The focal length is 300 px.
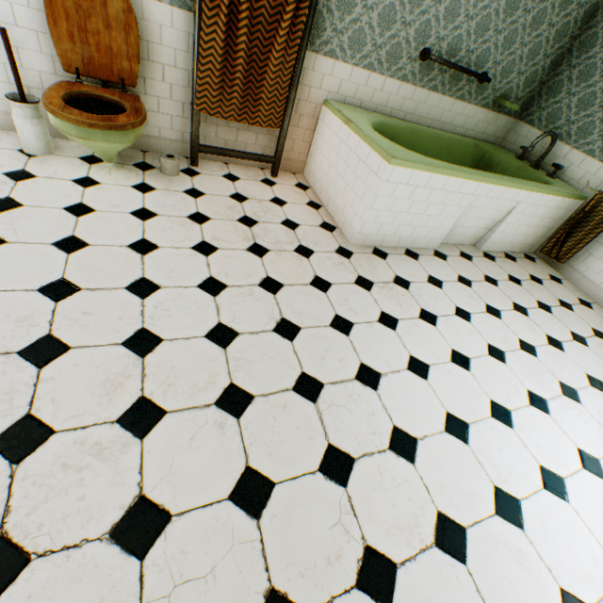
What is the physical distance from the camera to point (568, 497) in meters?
1.66

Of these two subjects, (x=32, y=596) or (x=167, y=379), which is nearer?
(x=32, y=596)

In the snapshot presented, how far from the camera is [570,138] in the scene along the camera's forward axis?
3.73 meters

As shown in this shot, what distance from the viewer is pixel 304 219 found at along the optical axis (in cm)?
302

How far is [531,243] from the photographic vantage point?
3.97 m

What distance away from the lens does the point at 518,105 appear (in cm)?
385

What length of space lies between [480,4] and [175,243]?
3.88 metres

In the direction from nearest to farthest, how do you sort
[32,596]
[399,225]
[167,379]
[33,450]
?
[32,596] → [33,450] → [167,379] → [399,225]

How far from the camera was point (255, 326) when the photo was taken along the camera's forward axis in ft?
6.18

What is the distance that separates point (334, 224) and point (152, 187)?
5.68 feet

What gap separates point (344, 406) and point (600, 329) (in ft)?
10.7

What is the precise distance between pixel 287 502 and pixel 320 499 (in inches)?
5.8

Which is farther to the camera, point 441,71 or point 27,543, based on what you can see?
point 441,71

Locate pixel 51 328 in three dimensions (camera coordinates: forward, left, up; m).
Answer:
(1.51, 1.25, -0.13)

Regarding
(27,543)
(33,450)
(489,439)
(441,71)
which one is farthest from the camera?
(441,71)

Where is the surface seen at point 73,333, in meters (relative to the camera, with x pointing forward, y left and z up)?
(1.52, 1.15, -0.16)

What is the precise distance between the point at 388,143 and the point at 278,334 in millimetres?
2022

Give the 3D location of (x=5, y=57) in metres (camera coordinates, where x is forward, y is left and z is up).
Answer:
(2.32, 2.28, 1.87)

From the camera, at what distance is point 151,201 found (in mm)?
2498

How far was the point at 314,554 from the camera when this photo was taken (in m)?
1.17

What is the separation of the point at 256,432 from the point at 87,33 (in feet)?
10.1

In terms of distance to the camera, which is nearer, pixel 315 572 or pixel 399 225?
pixel 315 572

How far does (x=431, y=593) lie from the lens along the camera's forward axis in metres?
1.19
